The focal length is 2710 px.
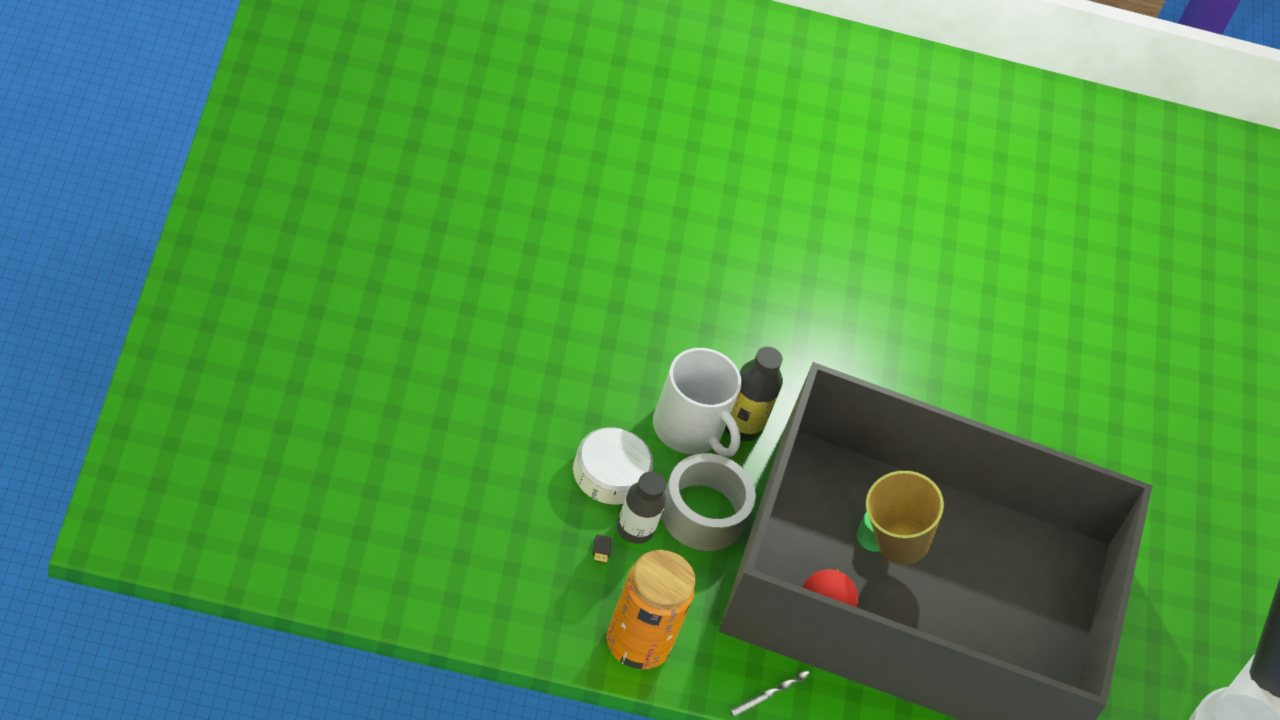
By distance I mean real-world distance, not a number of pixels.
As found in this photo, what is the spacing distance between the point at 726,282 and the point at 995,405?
0.35 metres

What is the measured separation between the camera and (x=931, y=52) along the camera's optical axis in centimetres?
350.2

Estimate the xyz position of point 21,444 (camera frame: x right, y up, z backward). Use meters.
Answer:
(-0.856, -0.117, -3.747)

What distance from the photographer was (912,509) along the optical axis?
2.97 m

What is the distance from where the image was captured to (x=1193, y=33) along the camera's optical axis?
3.45 m

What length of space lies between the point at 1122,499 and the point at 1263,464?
10.87 inches

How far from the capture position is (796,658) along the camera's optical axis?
2.90 metres

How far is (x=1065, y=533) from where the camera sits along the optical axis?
3.08m

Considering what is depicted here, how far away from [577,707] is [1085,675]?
94.1cm

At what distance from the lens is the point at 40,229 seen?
397.2 cm

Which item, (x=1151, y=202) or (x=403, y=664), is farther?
(x=403, y=664)

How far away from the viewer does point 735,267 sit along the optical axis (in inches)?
126.72

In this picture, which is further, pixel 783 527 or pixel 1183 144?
pixel 1183 144

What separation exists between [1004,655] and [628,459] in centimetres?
46.4

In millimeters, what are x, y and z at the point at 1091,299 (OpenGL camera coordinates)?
(551, 74, -3303)

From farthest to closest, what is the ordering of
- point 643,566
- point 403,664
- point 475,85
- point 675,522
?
point 403,664 > point 475,85 > point 675,522 > point 643,566

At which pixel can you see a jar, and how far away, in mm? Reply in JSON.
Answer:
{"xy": [651, 609], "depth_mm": 2767}

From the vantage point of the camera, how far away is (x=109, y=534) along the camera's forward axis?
282.9 cm
